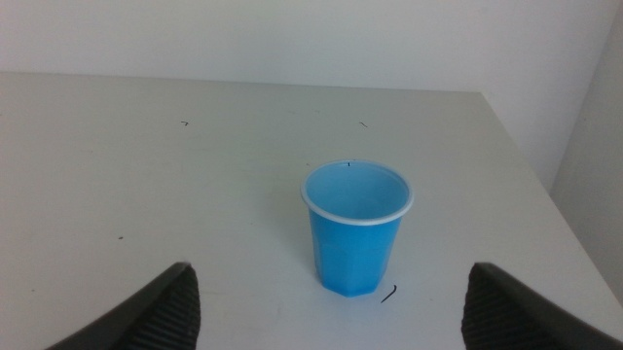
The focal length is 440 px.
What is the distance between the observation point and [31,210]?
14.96 inches

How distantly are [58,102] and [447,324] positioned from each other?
0.528 m

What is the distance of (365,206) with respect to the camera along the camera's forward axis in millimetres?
322

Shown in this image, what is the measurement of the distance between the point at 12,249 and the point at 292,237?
0.710 feet

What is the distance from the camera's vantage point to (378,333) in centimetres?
28.7

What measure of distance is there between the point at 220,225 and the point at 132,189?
102 millimetres

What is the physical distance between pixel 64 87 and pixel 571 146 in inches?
29.10

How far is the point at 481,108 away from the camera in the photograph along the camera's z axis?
605 millimetres

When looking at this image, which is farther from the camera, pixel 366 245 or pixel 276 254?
pixel 276 254

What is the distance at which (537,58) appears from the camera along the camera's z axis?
2.040 feet

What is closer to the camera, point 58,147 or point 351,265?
point 351,265

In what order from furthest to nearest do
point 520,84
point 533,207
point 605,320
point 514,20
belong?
point 520,84
point 514,20
point 533,207
point 605,320

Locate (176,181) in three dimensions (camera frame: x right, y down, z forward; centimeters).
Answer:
(-13.1, 0.7, 42.7)

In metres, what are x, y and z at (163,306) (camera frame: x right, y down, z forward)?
(-0.031, 0.027, 0.091)

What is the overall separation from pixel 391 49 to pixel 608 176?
0.332 metres

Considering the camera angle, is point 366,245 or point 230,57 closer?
point 366,245

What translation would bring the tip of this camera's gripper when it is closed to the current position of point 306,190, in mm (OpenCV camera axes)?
(-10, -21, 170)

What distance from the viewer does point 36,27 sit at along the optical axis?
600 mm

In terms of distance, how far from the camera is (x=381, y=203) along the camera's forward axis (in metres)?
0.311

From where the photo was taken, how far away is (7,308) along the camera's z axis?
0.966 feet

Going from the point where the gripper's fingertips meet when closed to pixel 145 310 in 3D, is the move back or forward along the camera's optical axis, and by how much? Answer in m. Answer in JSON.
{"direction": "back", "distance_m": 0.031}

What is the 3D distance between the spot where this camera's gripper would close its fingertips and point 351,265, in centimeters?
17.5

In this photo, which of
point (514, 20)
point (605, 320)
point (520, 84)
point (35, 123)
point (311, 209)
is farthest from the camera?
point (520, 84)

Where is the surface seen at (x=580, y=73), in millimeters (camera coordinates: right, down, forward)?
(383, -144, 631)

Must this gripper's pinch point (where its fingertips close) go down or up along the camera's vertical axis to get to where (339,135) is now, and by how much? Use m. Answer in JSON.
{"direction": "up", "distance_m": 0.077}

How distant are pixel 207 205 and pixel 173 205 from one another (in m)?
0.030

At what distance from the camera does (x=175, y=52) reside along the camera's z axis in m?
0.618
